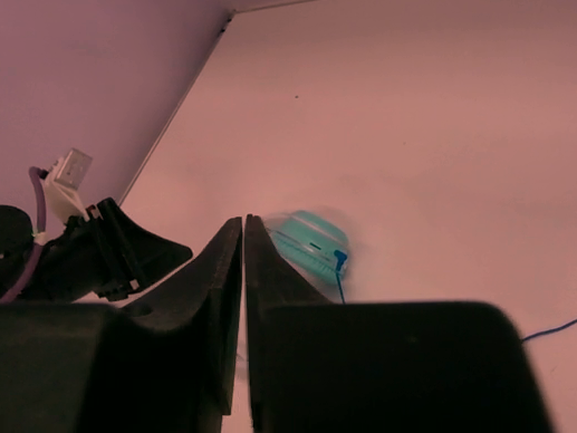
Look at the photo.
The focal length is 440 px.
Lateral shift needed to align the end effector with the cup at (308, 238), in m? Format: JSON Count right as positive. {"right_m": 0.053}
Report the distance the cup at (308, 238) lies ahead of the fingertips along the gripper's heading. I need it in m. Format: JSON {"result_m": 0.142}
